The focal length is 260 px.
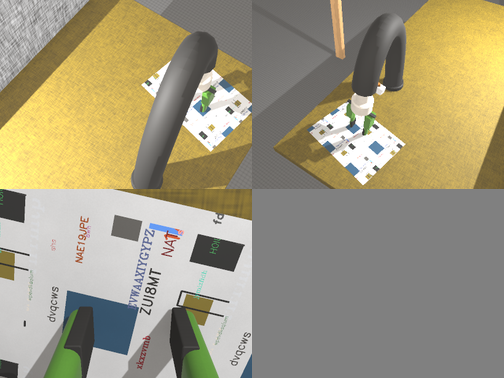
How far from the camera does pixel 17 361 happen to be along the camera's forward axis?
0.622 ft

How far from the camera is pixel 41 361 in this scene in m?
0.186

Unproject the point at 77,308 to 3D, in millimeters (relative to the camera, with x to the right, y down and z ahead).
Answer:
(-31, 15, 164)

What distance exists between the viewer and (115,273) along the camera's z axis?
15.0 cm

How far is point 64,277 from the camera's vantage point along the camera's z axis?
0.511ft

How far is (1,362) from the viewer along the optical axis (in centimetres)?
19.2

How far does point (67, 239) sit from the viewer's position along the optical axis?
145mm

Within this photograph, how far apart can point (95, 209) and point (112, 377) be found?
116mm

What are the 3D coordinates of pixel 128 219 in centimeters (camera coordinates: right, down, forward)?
(0.1, -3.4, 13.5)

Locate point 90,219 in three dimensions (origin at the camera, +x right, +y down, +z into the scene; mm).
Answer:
(-19, -35, 138)

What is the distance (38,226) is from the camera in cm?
14.4

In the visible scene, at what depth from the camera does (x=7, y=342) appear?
18.3 centimetres

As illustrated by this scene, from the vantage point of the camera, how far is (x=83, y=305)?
0.162 metres
